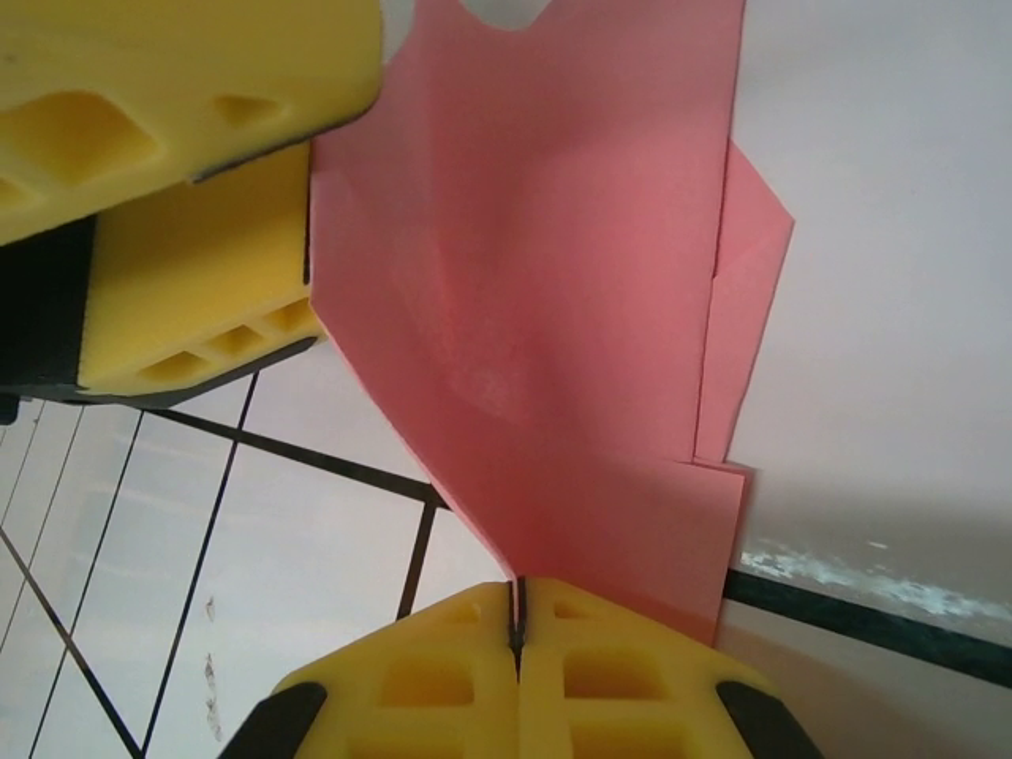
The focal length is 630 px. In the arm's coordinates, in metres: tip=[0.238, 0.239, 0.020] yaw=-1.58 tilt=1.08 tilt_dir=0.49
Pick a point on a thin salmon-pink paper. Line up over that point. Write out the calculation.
Thin salmon-pink paper: at (517, 212)
Where the gripper would land: (566, 619)
Error right in the picture ≈ -0.001 m
Error up in the picture ≈ 0.078 m
Picture right, in the arm's axes = (cos(yaw), sin(yaw)) = (cos(-1.58), sin(-1.58)) = (-0.009, -1.000)
Picture up, in the arm's axes = (-sin(yaw), cos(yaw)) = (1.000, -0.009)
Move = error right · picture right + error up · picture up = -0.001 · (-0.009, -1.000) + 0.078 · (1.000, -0.009) = (0.078, 0.000) m
Target = tip + move = (0.238, 0.239) + (0.078, 0.000) = (0.316, 0.239) m
Length of the move = √(0.078² + 0.000²) = 0.078 m
Lined up to begin with (within 0.02 m)? 0.078 ≥ 0.02, so no
